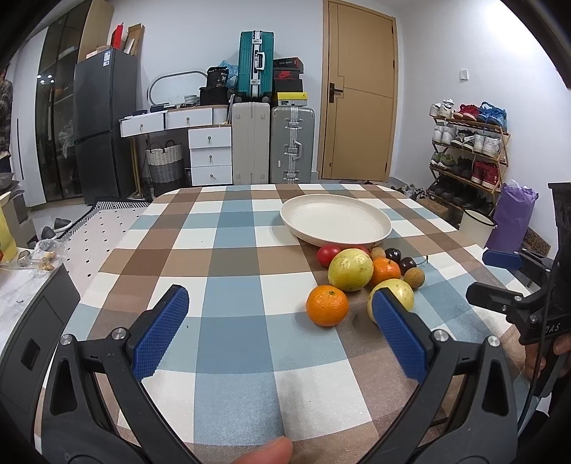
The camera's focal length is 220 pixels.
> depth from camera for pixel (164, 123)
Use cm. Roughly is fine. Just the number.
196
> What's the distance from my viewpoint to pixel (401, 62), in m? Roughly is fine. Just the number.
2.14
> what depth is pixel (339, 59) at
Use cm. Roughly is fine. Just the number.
218
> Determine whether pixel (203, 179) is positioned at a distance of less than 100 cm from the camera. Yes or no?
No
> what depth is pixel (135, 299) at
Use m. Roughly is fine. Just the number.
0.24
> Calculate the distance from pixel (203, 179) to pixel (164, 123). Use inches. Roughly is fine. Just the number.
31
